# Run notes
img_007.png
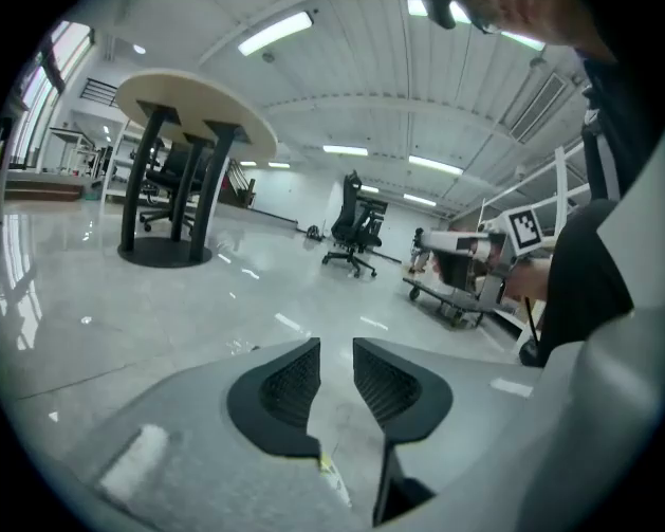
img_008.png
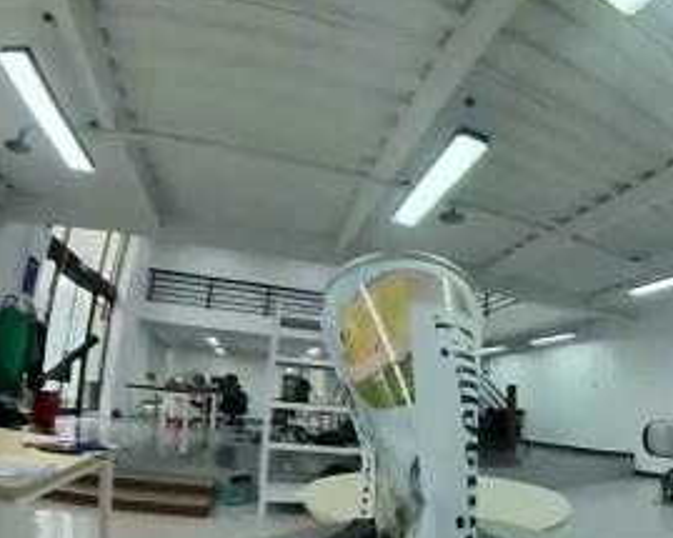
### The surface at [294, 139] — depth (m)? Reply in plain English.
The surface at [294, 139] has a depth from the camera of 2.73 m.

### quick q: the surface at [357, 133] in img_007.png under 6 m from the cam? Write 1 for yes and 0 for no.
1

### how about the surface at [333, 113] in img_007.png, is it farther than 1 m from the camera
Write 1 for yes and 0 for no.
1

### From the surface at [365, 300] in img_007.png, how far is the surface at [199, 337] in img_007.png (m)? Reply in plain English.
The distance separating the surface at [365, 300] in img_007.png and the surface at [199, 337] in img_007.png is roughly 0.88 m.

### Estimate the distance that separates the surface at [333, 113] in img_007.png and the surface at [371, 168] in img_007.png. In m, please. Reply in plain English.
The real-world distance between the surface at [333, 113] in img_007.png and the surface at [371, 168] in img_007.png is approximately 2.29 m.

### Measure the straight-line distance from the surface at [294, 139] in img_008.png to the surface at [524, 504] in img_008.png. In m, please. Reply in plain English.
The segment joining the surface at [294, 139] in img_008.png and the surface at [524, 504] in img_008.png has a length of 2.60 m.

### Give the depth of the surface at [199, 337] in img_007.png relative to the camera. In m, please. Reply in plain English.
From where the picture was taken, the surface at [199, 337] in img_007.png is about 0.33 m away.

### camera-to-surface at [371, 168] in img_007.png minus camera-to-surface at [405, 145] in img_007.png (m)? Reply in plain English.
From the camera, the surface at [371, 168] in img_007.png is more distant than the surface at [405, 145] in img_007.png by 1.60 m.

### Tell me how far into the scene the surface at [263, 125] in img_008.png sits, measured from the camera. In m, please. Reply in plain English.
Relative to the camera, the surface at [263, 125] in img_008.png sits at a depth of 2.63 m.

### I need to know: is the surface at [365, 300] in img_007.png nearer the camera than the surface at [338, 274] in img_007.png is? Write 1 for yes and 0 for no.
1

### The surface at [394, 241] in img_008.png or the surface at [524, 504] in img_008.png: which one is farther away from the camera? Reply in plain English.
As for the surface at [394, 241] in img_008.png and the surface at [524, 504] in img_008.png, the farther away is the surface at [394, 241] in img_008.png.

